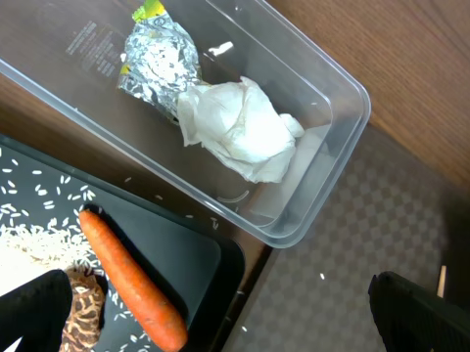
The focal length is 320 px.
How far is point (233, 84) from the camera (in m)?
0.277
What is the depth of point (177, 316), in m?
0.263
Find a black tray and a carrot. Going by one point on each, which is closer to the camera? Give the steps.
Black tray: pixel (192, 260), depth: about 28.7 cm
Carrot: pixel (159, 318), depth: about 25.2 cm
Comparison: 25.2 < 28.7
Answer: carrot
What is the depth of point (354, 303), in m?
0.330
